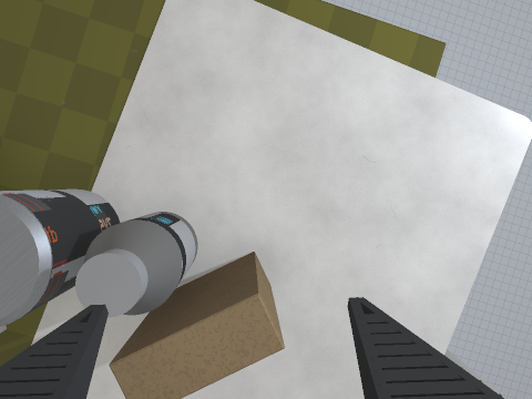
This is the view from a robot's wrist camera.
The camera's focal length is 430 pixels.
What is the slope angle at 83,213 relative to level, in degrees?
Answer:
90
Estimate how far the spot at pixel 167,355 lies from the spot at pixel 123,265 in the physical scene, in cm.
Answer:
5
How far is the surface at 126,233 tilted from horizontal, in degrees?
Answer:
63
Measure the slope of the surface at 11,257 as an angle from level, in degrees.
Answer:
0
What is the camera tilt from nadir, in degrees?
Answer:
3
